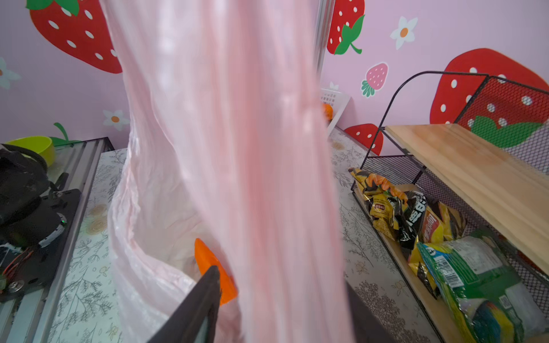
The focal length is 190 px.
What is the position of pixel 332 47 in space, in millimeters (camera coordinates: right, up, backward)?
(212, 389, -664)

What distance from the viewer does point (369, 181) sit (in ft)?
1.139

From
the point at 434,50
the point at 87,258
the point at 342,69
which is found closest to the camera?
the point at 87,258

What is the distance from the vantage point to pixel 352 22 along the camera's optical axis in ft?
1.903

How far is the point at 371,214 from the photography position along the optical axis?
0.360m

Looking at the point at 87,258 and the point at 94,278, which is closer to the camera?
the point at 94,278

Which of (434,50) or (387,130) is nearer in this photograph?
(387,130)

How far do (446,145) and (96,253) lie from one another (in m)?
0.599

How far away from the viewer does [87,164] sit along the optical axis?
48.6 cm

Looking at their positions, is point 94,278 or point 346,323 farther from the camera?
point 94,278

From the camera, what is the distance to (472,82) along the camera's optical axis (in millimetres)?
380

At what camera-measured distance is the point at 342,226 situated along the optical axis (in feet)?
1.257

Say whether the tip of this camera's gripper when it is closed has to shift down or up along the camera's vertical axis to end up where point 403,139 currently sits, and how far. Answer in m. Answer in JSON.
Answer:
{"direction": "up", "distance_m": 0.092}

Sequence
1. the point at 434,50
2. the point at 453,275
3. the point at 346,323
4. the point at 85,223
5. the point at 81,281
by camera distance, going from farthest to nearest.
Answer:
the point at 434,50, the point at 85,223, the point at 81,281, the point at 453,275, the point at 346,323

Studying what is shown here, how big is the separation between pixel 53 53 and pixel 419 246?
2.651 feet

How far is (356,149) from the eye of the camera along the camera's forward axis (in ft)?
1.929

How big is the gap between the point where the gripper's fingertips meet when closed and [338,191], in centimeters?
39.4

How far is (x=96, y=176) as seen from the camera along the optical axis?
0.458 metres

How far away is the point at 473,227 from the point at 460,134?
0.159 metres

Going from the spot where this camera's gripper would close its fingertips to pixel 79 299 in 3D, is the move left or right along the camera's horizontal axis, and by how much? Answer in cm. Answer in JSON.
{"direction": "left", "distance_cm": 27.7}

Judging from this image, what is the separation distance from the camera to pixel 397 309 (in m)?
0.283

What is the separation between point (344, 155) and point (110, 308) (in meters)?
0.571

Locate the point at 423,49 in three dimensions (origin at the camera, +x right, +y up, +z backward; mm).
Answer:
(350, 253, -440)

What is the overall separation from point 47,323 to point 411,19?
0.834 metres

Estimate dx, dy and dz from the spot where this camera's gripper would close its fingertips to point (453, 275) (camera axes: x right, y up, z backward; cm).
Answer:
(24.4, -8.4, -16.0)

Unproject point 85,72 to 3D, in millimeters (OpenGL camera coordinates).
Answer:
(-460, 220, -476)

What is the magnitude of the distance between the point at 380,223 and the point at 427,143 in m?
0.144
